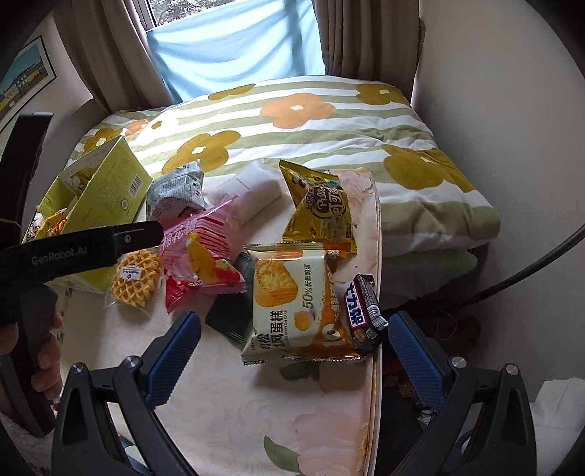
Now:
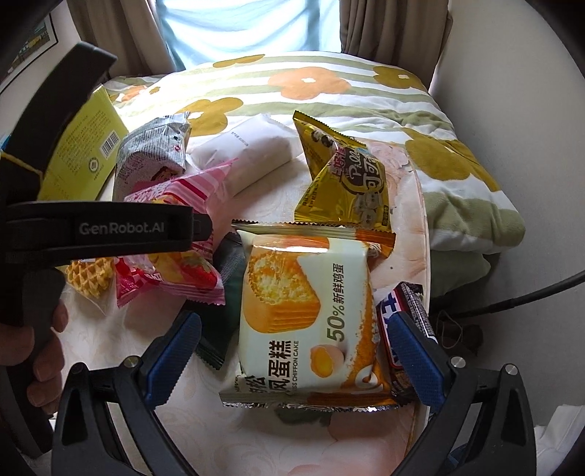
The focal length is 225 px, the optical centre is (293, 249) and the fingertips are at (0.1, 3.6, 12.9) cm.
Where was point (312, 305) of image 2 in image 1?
[293, 288]
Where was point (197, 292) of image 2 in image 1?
[227, 287]
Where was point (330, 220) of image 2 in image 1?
[306, 238]
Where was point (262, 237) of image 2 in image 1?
[263, 253]
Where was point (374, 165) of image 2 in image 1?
[337, 195]
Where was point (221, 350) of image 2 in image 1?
[241, 331]
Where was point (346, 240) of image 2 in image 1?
[313, 250]
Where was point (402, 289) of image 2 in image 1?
[357, 279]
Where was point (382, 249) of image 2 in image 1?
[341, 253]
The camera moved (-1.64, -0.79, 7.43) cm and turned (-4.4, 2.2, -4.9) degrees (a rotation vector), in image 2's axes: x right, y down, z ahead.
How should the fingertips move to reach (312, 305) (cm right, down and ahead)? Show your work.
Match in image 1: (293, 288)
Lens distortion: small
Corrected for the turn = (293, 288) rotated by (4.4, -2.2, 4.9) degrees = (282, 270)
Parallax in y = 270 − 305 = -35 px
Pixels from centre = 270 − 249 = 21 px
Depth = (focal length × move down − pixels from centre × move ahead) / parallax = (225 × (-0.79) − 21 × 7.43) / (-35) = (-177.75 − 156.03) / (-35) = -333.78 / (-35) = 9.5 cm
Right of the camera = (x − centre x) × depth / focal length = (312 − 293) × 9.5 / 225 = 0.8 cm
Down from the camera = (y − centre y) × depth / focal length = (305 − 249) × 9.5 / 225 = 2.4 cm
Offset = (right, down, depth) − fingertips = (0.8, 2.4, 9.5) − (0.1, 3.6, 12.9) = (0.7, -1.2, -3.4) cm
If I closed now, would that point be between the fingertips? no
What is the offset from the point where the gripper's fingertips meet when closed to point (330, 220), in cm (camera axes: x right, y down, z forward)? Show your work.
Match in image 1: (306, 238)
Lens distortion: small
Corrected for the turn = (306, 238) rotated by (4.4, -2.2, 4.9) degrees = (299, 221)
Parallax in x = 299 − 330 = -31 px
Pixels from centre = 299 − 293 = 6 px
Depth = (focal length × move right − pixels from centre × move ahead) / parallax = (225 × (-1.64) − 6 × 7.43) / (-31) = (-369 − 44.58) / (-31) = -413.58 / (-31) = 13.3 cm
Right of the camera = (x − centre x) × depth / focal length = (330 − 293) × 13.3 / 225 = 2.2 cm
Down from the camera = (y − centre y) × depth / focal length = (220 − 249) × 13.3 / 225 = -1.7 cm
Offset = (right, down, depth) − fingertips = (2.2, -1.7, 13.3) − (0.1, 3.6, 12.9) = (2.1, -5.3, 0.4) cm
If I closed now, would that point be between the fingertips? no
